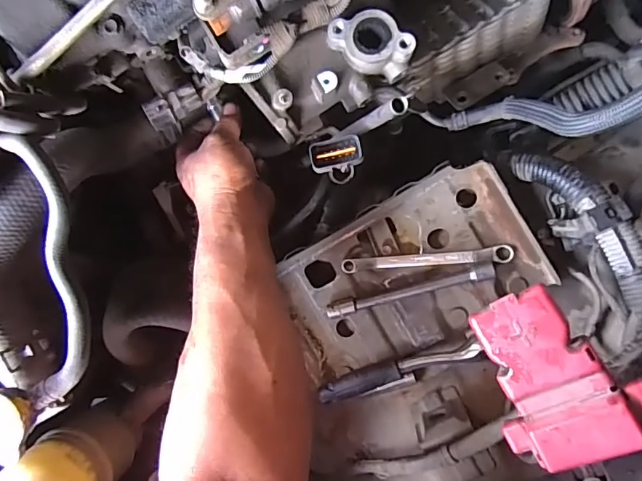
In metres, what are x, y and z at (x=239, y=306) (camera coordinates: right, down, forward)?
(-0.063, 0.051, 0.361)

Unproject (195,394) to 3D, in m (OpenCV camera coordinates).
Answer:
(-0.088, 0.107, 0.327)

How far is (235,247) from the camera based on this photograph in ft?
1.276

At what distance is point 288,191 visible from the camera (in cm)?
57.4

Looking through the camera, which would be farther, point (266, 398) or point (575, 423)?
point (266, 398)

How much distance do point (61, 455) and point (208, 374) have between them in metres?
0.150

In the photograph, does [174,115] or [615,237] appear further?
[615,237]

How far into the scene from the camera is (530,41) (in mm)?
530

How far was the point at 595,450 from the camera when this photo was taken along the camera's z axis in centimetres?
27.3

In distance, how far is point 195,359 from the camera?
344 mm

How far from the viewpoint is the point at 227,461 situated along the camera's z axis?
1.006 feet

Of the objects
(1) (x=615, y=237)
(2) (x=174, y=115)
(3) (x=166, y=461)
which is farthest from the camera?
(1) (x=615, y=237)

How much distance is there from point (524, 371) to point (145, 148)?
38.2 centimetres

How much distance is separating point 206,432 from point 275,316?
0.100 m

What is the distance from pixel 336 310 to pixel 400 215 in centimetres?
11.8

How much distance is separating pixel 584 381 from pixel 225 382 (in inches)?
8.65

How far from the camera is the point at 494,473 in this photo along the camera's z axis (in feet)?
1.438

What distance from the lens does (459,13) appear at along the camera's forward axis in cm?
49.0

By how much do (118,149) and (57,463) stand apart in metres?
0.272

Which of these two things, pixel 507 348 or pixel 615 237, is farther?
pixel 615 237

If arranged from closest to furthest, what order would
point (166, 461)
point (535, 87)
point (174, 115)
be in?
point (166, 461), point (174, 115), point (535, 87)

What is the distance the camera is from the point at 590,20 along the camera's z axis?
591 mm

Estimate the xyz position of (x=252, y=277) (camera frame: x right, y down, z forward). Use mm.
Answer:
(-56, 30, 382)
